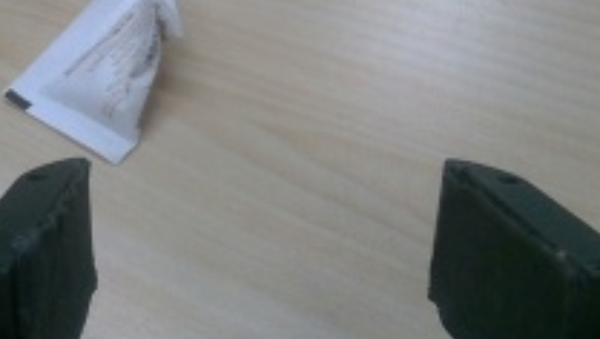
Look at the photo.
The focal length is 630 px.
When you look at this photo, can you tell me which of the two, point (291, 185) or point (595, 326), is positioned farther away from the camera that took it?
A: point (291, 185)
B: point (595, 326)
A: point (291, 185)
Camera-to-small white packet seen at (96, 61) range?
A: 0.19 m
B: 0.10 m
A: 0.19 m
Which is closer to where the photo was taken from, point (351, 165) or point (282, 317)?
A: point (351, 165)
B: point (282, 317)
B: point (282, 317)
